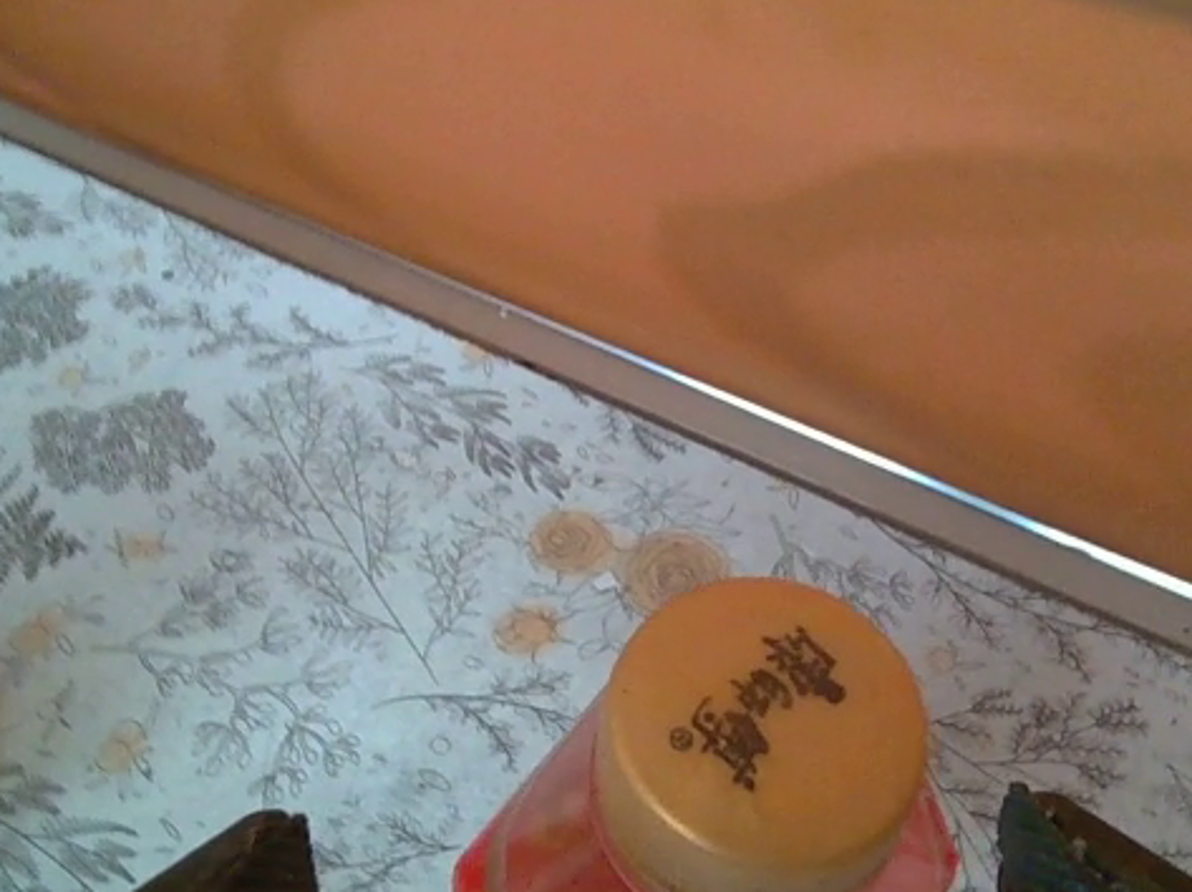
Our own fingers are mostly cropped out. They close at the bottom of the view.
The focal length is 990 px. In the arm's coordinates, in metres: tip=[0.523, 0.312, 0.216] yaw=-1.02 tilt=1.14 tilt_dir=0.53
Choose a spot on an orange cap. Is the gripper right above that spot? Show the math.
Orange cap: pixel (759, 739)
Where the gripper would land: (656, 849)
Gap right in the picture: about 0.008 m
Gap up in the picture: about 0.003 m
Picture right, in the arm's axes = (cos(yaw), sin(yaw)) = (cos(-1.02), sin(-1.02)) = (0.523, -0.852)
Picture up, in the arm's axes = (-sin(yaw), cos(yaw)) = (0.852, 0.523)
Move = gap right * picture right + gap up * picture up = 0.008 * (0.523, -0.852) + 0.003 * (0.852, 0.523) = (0.007, -0.005) m
New position = tip + move = (0.523, 0.312) + (0.007, -0.005) = (0.530, 0.307) m
Distance to move = sqrt(0.007^2 + (-0.005)^2) = 0.009 m
Lined up (within 0.02 m)? 0.009 < 0.02, so yes
